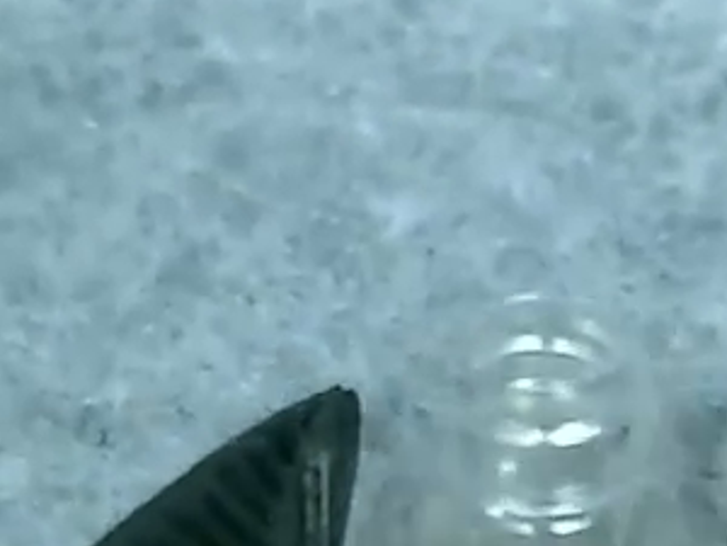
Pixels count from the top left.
camera to the spot at 488,166 distance pls
about 0.113 m

Find out if the spot at 136,205 is farther than 0.2 m from the camera
no

0.23 m: is the spot at 464,120 farther than that from the camera?
no

What depth does the camera see the spot at 328,374 at?
about 0.128 m

From where this photo was taken, how far away is the spot at 231,183?
about 0.118 m

